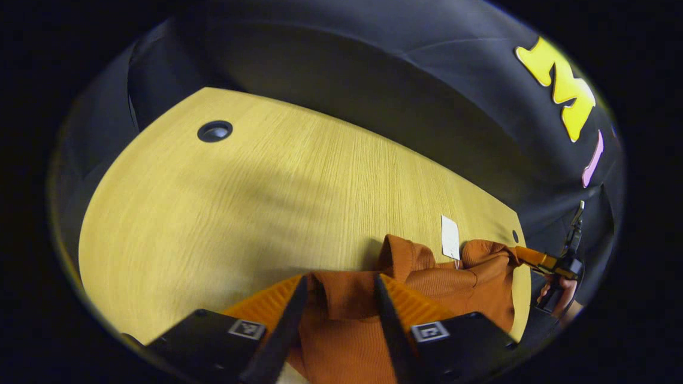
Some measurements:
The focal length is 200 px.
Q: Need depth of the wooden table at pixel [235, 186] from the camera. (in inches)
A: About 7.7 in.
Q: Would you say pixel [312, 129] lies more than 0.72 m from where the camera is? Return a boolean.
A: False
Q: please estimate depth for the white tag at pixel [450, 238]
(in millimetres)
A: 268 mm, roughly.
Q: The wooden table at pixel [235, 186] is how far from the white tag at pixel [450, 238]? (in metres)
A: roughly 0.320 m
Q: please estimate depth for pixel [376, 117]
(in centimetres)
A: 31.0 cm.
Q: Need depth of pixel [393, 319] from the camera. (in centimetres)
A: Around 7.8 cm.
